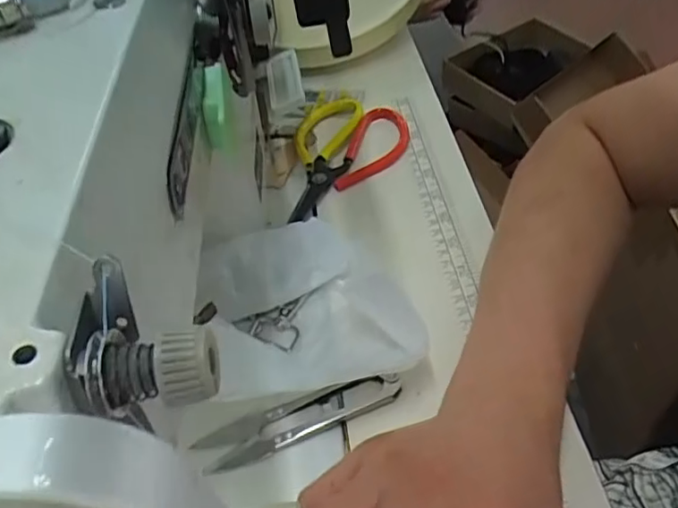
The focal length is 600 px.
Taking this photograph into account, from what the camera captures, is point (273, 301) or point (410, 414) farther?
point (273, 301)

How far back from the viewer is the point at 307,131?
50.3 cm

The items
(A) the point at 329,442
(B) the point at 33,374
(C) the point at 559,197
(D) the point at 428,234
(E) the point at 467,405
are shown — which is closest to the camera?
(B) the point at 33,374

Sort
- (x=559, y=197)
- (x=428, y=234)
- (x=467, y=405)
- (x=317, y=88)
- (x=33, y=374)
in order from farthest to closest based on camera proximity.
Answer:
(x=317, y=88) > (x=428, y=234) > (x=559, y=197) > (x=467, y=405) > (x=33, y=374)

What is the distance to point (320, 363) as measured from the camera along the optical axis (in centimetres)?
34.8

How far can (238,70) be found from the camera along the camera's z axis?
32.6 cm

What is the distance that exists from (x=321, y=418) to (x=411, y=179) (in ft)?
0.708

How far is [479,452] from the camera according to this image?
0.252 metres

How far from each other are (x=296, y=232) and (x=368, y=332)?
3.53 inches

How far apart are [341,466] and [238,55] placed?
20.2 cm

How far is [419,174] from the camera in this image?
1.532 ft

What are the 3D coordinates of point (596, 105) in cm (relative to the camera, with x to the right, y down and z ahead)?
(16.2, -9.4, 37.9)

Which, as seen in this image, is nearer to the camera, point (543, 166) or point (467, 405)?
point (467, 405)

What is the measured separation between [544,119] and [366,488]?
1196 mm

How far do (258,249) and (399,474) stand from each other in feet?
0.592

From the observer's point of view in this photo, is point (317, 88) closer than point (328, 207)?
No

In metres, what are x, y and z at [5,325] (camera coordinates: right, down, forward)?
(-0.062, 0.013, 0.112)

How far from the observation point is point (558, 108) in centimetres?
130.9

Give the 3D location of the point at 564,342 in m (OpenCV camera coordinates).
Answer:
(0.120, 0.047, 0.319)

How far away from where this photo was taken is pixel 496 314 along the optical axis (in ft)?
1.099

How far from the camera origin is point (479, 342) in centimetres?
32.6

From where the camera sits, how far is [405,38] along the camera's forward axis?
612 millimetres

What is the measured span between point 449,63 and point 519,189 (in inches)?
46.95
